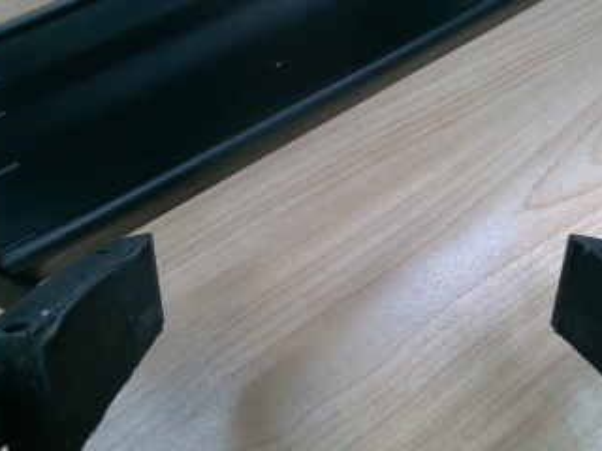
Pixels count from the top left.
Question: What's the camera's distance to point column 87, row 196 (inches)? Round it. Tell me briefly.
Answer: 8 inches, roughly.

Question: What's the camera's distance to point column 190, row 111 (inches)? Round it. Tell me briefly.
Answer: 9 inches, roughly.

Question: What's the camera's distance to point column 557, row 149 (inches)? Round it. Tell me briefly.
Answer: 8 inches, roughly.

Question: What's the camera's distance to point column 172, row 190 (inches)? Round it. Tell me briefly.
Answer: 8 inches, roughly.

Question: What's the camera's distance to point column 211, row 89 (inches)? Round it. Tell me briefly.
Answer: 9 inches, roughly.

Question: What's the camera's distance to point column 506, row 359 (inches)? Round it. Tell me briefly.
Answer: 6 inches, roughly.

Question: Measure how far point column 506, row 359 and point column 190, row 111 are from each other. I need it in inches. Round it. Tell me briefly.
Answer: Straight line: 8 inches.

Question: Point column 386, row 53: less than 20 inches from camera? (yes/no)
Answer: yes

